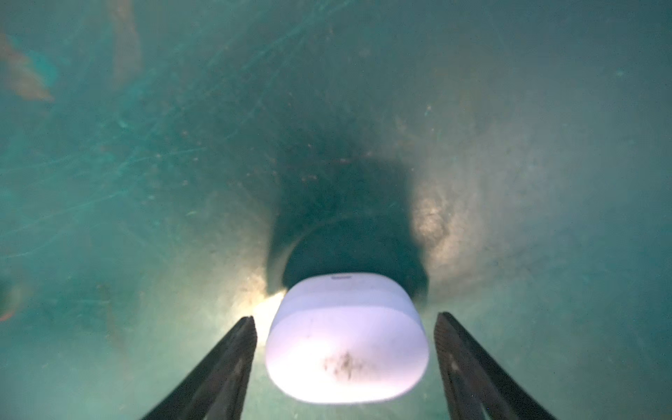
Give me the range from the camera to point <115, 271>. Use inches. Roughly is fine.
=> 4 in
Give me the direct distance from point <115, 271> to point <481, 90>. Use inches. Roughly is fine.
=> 7 in
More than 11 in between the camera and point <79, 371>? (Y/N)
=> N
